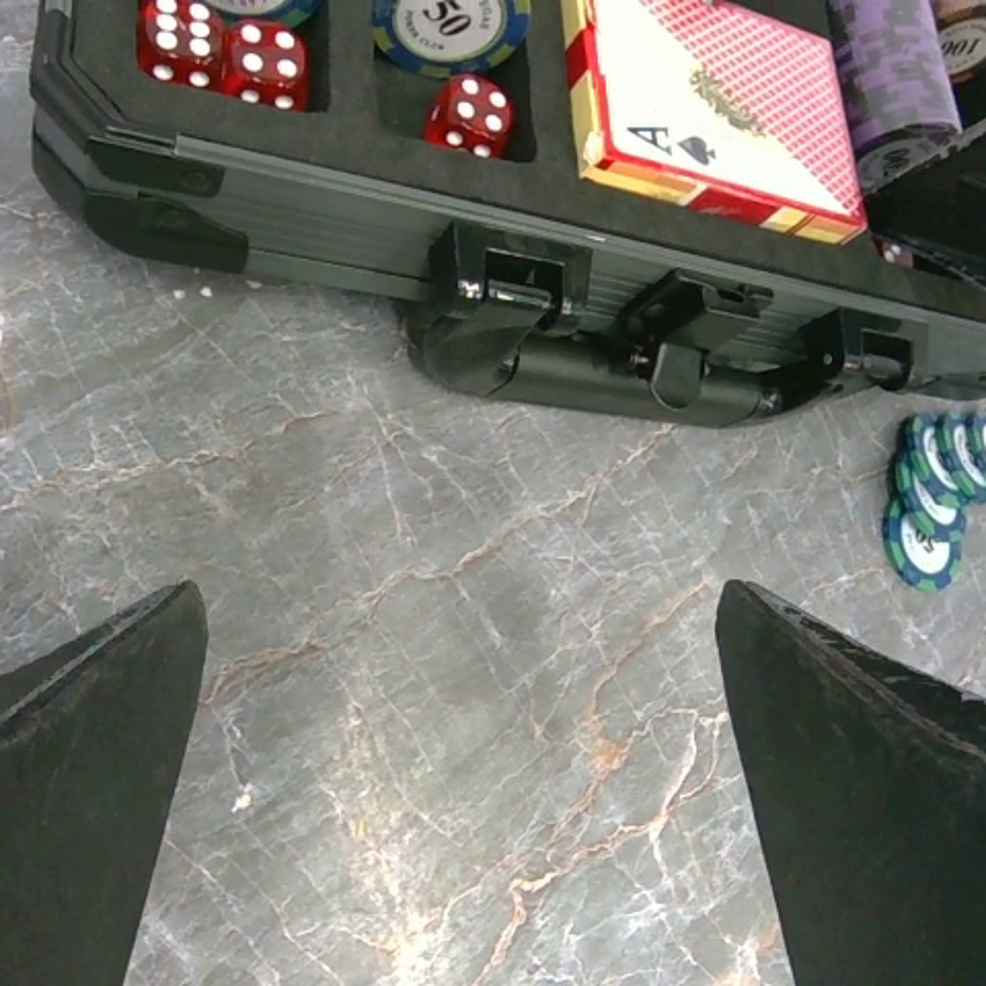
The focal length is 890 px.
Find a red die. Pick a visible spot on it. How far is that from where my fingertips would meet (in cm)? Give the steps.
Where the fingertips would meet: pixel (460, 607), depth ≈ 14.9 cm
Red die: pixel (473, 107), depth ≈ 21.6 cm
Ahead = object depth - fingertip depth = 21.6 - 14.9 = 6.7 cm
Right of the fingertips ≈ 0.2 cm
Down from the fingertips ≈ -11.3 cm
Straight-line distance = sqrt(ahead^2 + right^2 + down^2) = sqrt(6.7^2 + 0.2^2 + (-11.3)^2) = 13.1 cm
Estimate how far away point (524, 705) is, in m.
0.25
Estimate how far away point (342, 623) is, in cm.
23.6
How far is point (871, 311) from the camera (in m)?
0.26
